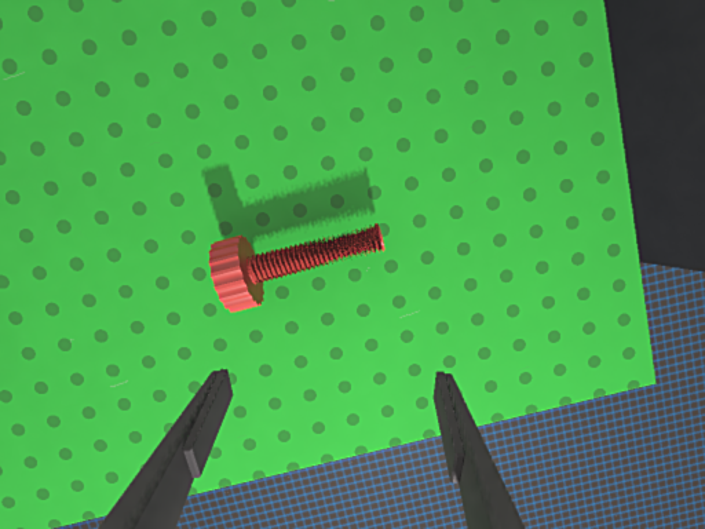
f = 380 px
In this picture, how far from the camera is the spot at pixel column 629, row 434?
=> ~1244 millimeters
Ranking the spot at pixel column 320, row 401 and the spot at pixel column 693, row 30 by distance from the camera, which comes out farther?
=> The spot at pixel column 693, row 30
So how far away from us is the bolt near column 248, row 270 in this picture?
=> ~239 millimeters
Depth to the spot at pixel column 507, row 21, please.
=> ~257 millimeters
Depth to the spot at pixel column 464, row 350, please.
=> ~286 millimeters
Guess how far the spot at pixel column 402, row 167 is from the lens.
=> ~267 millimeters
